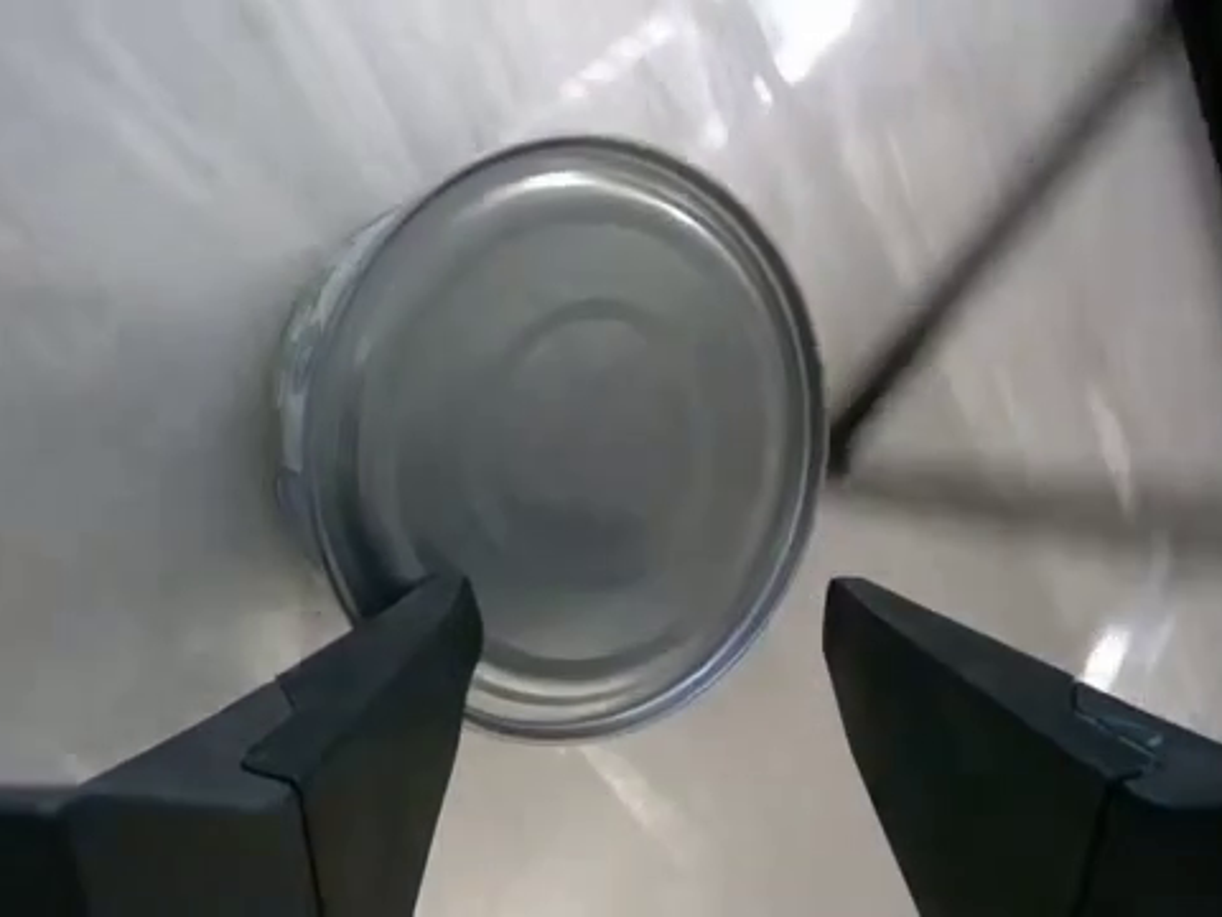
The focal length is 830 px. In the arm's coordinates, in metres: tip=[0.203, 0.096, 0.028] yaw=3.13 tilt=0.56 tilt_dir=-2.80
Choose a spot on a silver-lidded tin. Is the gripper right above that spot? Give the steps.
Silver-lidded tin: pixel (566, 472)
Spot straight below the gripper: (620, 597)
Gap right in the picture ≈ -0.007 m
Gap up in the picture ≈ 0.018 m
Picture right, in the arm's axes = (cos(yaw), sin(yaw)) = (cos(3.13), sin(3.13)) = (-1.000, 0.012)
Picture up, in the arm's axes = (-sin(yaw), cos(yaw)) = (-0.012, -1.000)
Move = gap right · picture right + gap up · picture up = -0.007 · (-1.000, 0.012) + 0.018 · (-0.012, -1.000) = (0.007, -0.018) m
New position = tip + move = (0.203, 0.096) + (0.007, -0.018) = (0.210, 0.078) m
Length of the move = √(0.007² + (-0.018)²) = 0.019 m
Lined up (within 0.02 m)? 0.019 < 0.02, so yes
